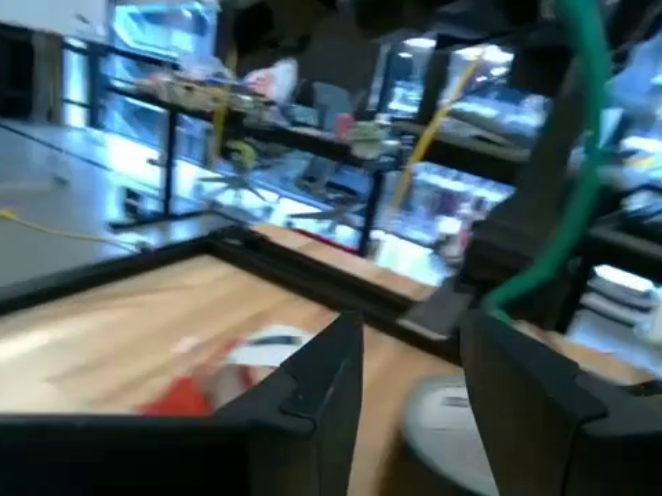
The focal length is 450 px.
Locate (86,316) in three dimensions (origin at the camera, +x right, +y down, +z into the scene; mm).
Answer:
(-225, 63, 425)

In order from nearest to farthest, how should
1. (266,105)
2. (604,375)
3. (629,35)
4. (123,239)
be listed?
1. (629,35)
2. (604,375)
3. (266,105)
4. (123,239)

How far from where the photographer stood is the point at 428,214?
3.236m

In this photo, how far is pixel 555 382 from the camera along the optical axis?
0.064 metres

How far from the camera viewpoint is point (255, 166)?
3.437m

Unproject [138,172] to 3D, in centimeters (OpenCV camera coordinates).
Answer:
(-153.8, -60.3, 368.9)

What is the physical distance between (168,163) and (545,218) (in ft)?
9.125

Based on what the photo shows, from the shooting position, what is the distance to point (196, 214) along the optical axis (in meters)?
3.139

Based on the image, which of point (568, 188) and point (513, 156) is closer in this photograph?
point (568, 188)

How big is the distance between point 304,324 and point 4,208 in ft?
9.134

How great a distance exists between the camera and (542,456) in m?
0.062

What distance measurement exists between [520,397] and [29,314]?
17.93 inches

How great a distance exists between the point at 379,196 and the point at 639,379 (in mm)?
1717

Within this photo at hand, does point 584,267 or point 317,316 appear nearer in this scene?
point 317,316

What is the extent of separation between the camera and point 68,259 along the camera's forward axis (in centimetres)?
222.0

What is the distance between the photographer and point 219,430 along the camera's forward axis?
35mm

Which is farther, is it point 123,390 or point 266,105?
point 266,105

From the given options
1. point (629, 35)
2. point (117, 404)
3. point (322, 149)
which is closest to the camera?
point (629, 35)

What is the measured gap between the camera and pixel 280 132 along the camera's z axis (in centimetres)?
199.6

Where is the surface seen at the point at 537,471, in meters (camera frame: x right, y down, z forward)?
(0.031, 0.033, 0.064)

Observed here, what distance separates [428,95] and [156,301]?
27.57 inches

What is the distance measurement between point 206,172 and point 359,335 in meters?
3.831

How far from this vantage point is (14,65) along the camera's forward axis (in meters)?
3.966
